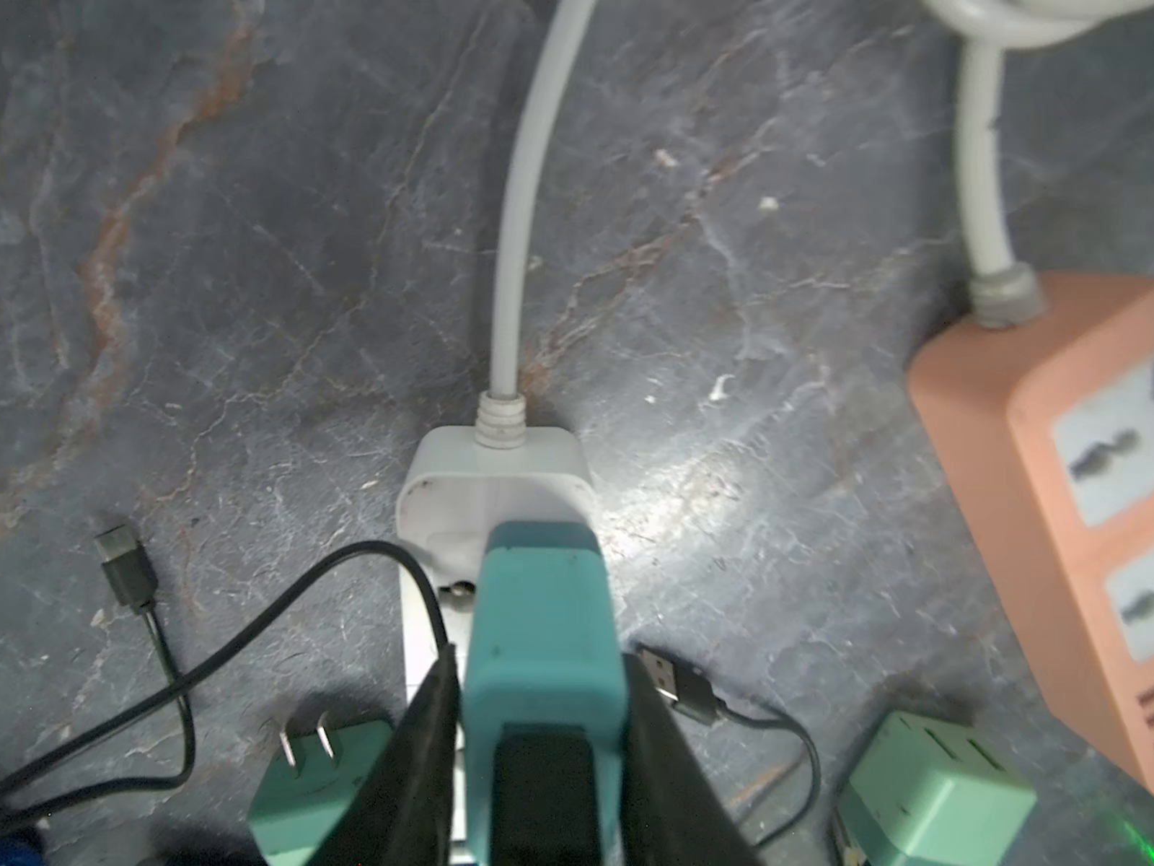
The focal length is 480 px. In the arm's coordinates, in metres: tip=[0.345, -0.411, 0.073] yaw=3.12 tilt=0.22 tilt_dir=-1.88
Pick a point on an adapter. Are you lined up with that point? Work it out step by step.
Adapter: pixel (1064, 407)
Where the gripper would land: (517, 544)
Error right in the picture ≈ 0.127 m
Error up in the picture ≈ 0.046 m
Picture right, in the arm's axes = (cos(yaw), sin(yaw)) = (cos(3.12), sin(3.12)) = (-1.000, 0.022)
Picture up, in the arm's axes = (-sin(yaw), cos(yaw)) = (-0.022, -1.000)
Move = error right · picture right + error up · picture up = 0.127 · (-1.000, 0.022) + 0.046 · (-0.022, -1.000) = (-0.128, -0.043) m
New position = tip + move = (0.345, -0.411) + (-0.128, -0.043) = (0.217, -0.454) m
Length of the move = √((-0.128)² + (-0.043)²) = 0.135 m
Lined up (within 0.02 m)? 0.135 ≥ 0.02, so no
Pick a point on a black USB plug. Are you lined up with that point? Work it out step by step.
Black USB plug: pixel (126, 563)
Where the gripper would land: (517, 544)
Error right in the picture ≈ -0.118 m
Error up in the picture ≈ -0.003 m
Picture right, in the arm's axes = (cos(yaw), sin(yaw)) = (cos(3.12), sin(3.12)) = (-1.000, 0.022)
Picture up, in the arm's axes = (-sin(yaw), cos(yaw)) = (-0.022, -1.000)
Move = error right · picture right + error up · picture up = -0.118 · (-1.000, 0.022) + (-0.003) · (-0.022, -1.000) = (0.118, 0.000) m
New position = tip + move = (0.345, -0.411) + (0.118, 0.000) = (0.463, -0.411) m
Length of the move = √(0.118² + 0.000²) = 0.118 m
Lined up (within 0.02 m)? 0.118 ≥ 0.02, so no
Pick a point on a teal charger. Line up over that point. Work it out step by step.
Teal charger: pixel (544, 665)
Where the gripper would land: (517, 544)
Error right in the picture ≈ 0.001 m
Error up in the picture ≈ 0.021 m, after correcting for the viewing angle (in raw pixels, the point is below the landing spot)
Picture right, in the arm's axes = (cos(yaw), sin(yaw)) = (cos(3.12), sin(3.12)) = (-1.000, 0.022)
Picture up, in the arm's axes = (-sin(yaw), cos(yaw)) = (-0.022, -1.000)
Move = error right · picture right + error up · picture up = 0.001 · (-1.000, 0.022) + 0.021 · (-0.022, -1.000) = (-0.001, -0.021) m
New position = tip + move = (0.345, -0.411) + (-0.001, -0.021) = (0.344, -0.432) m
Length of the move = √((-0.001)² + (-0.021)²) = 0.021 m
Already lined up (within 0.02 m)? 0.021 ≥ 0.02, so no
